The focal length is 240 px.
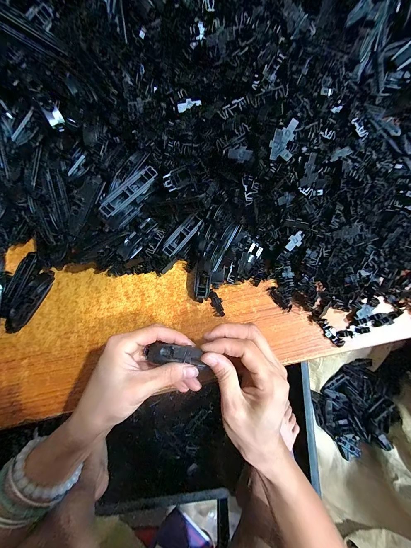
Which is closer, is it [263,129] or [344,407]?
[263,129]

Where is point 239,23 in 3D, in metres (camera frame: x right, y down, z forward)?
(0.031, -0.227, 0.220)

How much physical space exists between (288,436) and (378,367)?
1.461 feet

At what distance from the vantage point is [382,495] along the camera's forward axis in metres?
0.60

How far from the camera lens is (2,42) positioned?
27.2 centimetres

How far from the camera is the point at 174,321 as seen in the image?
295 mm

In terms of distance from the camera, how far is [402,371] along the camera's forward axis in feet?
2.33

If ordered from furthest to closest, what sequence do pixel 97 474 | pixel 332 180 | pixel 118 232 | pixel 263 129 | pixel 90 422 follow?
pixel 97 474 → pixel 118 232 → pixel 332 180 → pixel 263 129 → pixel 90 422

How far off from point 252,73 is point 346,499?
3.109 feet

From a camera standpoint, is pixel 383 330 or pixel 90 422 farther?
pixel 383 330

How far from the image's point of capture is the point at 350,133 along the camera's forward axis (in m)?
0.27

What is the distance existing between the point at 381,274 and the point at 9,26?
499mm

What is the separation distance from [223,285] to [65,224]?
0.21m

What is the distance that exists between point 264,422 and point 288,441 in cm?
36.9

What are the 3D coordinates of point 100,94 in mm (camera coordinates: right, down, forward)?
(-121, -206, 279)

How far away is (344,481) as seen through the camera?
0.67m

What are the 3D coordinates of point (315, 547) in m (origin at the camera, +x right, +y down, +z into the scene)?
(0.102, 0.254, 0.226)

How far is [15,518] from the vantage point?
21.5 centimetres

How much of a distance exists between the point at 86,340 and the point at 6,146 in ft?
0.79

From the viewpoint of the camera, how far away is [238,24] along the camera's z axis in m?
0.22

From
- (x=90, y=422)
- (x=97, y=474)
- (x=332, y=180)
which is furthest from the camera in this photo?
(x=97, y=474)

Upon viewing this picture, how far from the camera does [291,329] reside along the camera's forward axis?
0.28 m

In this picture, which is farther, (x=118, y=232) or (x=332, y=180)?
(x=118, y=232)
